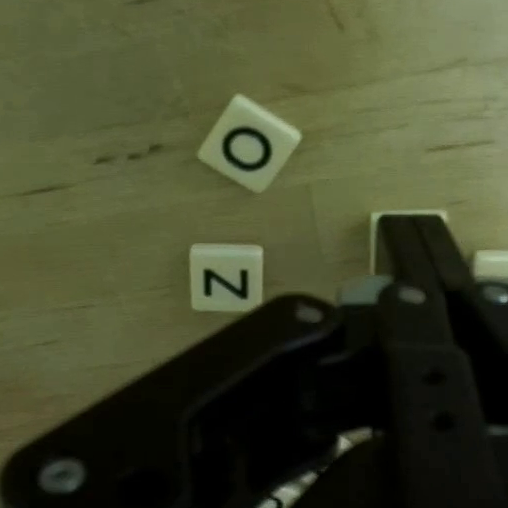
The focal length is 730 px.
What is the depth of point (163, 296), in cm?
19.8
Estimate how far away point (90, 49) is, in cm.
16.9
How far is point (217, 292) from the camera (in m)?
0.192
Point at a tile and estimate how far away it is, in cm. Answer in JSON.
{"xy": [253, 140], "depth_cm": 17.3}
